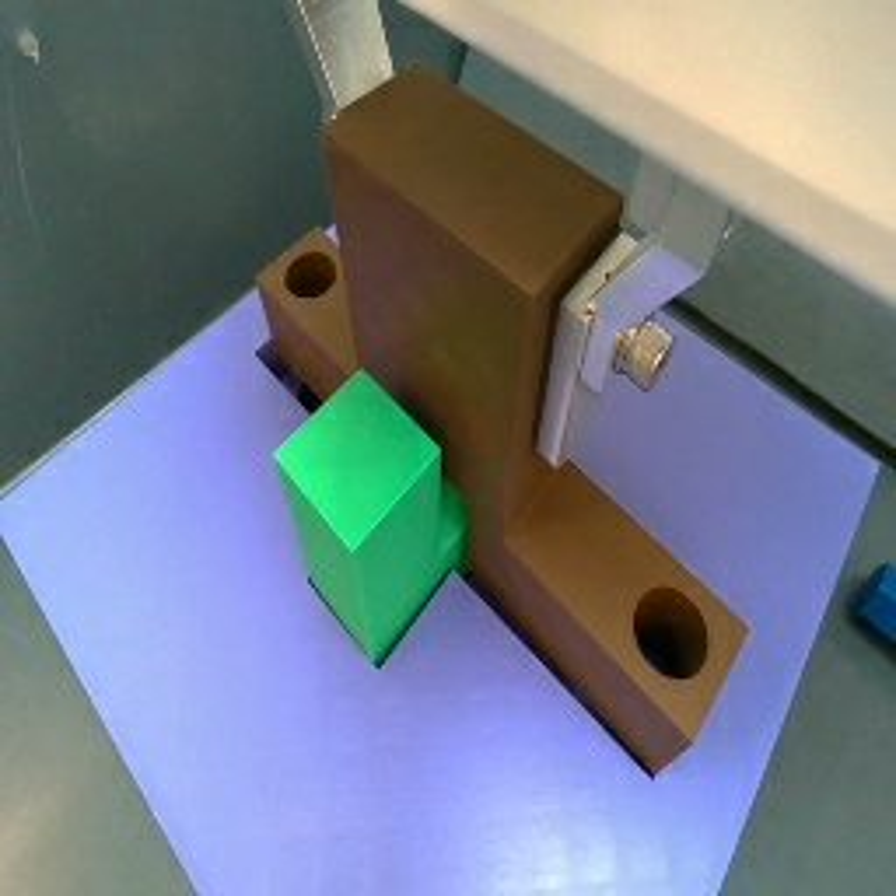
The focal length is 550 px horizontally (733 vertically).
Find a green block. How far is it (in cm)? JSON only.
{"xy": [365, 509], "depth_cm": 12.9}
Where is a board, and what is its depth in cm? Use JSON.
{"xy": [211, 687], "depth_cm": 16.2}
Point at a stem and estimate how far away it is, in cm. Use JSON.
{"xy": [456, 316], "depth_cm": 12.0}
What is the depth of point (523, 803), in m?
0.150
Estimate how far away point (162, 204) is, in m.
0.270
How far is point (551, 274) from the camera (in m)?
0.102
